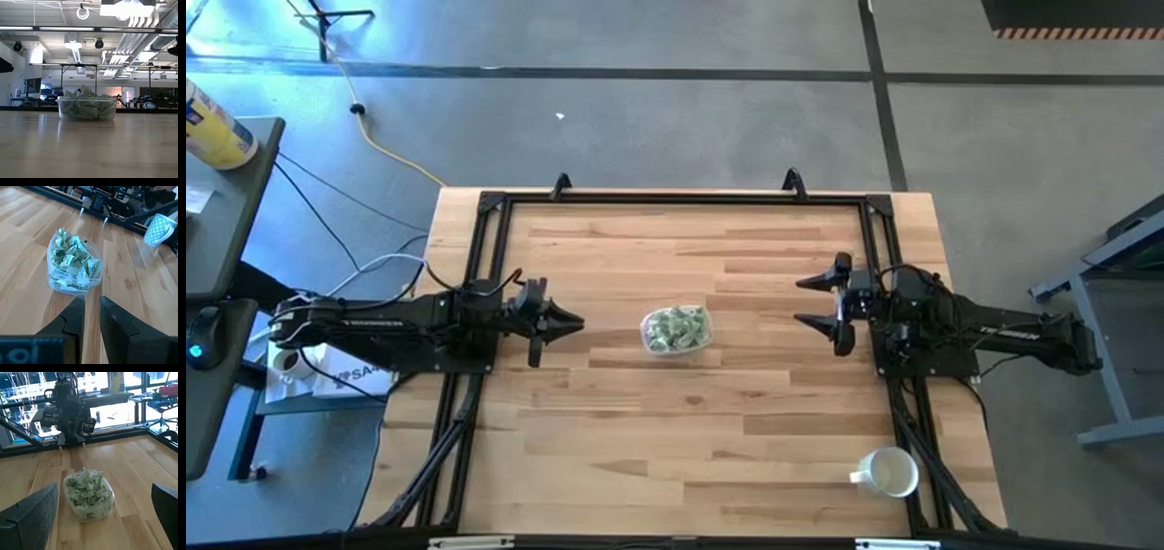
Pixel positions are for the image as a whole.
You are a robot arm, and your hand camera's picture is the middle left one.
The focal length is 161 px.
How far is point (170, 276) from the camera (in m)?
0.47
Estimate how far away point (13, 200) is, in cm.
51.4
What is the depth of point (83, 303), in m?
0.09
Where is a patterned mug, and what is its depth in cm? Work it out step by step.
Pixel: (159, 228)
Endpoints: (149, 226), (169, 236)
Size in the image = √((169 − 149)² + (236 − 226)²) = 22 px
Real size ≈ 8.6 cm
Depth = focal length × real size / size in the image = 161 × 8.6 / 22 = 62.9 cm
